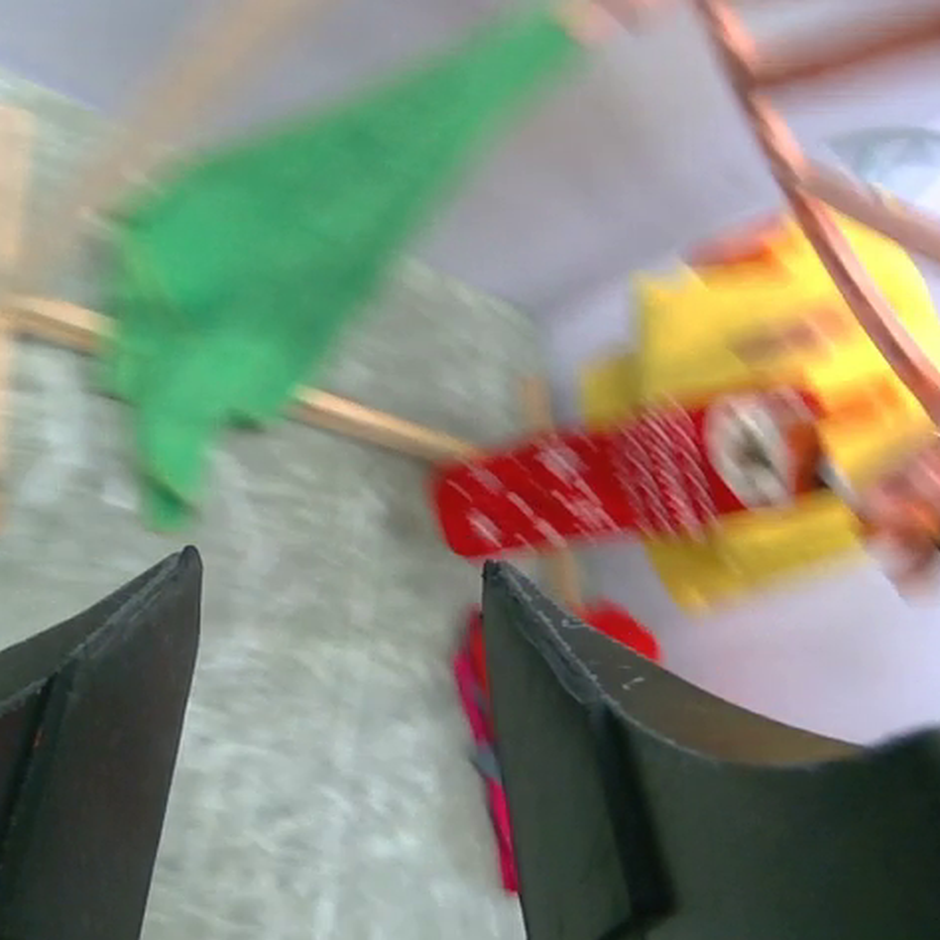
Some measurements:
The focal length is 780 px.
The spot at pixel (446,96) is 23.6 cm above the floor.
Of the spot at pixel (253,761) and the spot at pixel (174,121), the spot at pixel (174,121) is higher.
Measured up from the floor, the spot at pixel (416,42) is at 17.8 cm.
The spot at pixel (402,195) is 18.6 cm above the floor.
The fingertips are 30.8 cm off the floor.
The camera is 41.2 cm above the floor.
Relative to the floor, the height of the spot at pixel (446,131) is 22.7 cm.
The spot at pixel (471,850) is 0.0 cm above the floor.
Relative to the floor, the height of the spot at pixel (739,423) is 29.3 cm.
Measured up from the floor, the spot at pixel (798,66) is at 39.5 cm.
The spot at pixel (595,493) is 19.9 cm above the floor.
